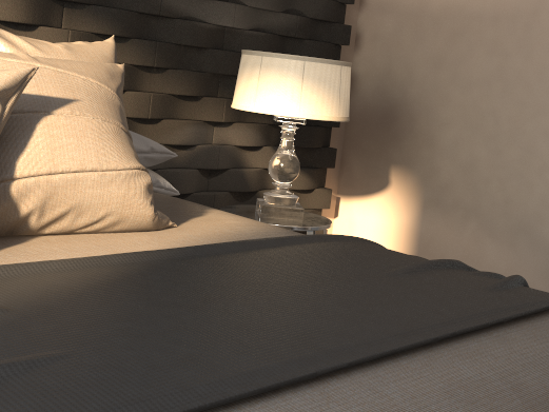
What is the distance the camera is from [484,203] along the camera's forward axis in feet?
13.5

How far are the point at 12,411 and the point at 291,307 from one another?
64 centimetres

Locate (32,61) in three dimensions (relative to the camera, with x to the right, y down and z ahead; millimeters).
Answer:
(-569, -341, 2189)

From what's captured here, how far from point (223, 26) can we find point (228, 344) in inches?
102

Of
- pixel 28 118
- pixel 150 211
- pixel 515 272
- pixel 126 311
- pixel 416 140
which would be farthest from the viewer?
pixel 416 140

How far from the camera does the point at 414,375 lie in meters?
1.51

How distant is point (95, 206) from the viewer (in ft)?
6.97

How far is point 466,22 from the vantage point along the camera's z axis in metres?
4.14

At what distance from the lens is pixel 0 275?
1638mm

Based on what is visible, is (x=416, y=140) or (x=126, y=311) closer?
(x=126, y=311)

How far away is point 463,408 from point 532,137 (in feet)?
8.82

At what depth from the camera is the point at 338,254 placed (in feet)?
7.11

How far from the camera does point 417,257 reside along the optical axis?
2.37 metres

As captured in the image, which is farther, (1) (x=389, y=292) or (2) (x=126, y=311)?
(1) (x=389, y=292)

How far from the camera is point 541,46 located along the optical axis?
12.8 feet

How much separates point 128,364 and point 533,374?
0.76 metres

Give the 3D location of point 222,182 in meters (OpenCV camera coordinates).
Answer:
(-0.22, -0.10, 3.98)

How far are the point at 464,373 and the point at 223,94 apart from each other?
8.22ft

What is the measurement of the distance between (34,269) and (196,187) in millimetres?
2179

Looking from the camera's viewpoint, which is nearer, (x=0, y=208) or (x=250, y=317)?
(x=250, y=317)

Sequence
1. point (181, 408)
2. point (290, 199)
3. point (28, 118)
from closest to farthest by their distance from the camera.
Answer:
point (181, 408), point (28, 118), point (290, 199)

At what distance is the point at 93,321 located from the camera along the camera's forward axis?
1.46 metres

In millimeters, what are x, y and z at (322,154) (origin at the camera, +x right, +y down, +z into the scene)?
(233, -248, 4432)
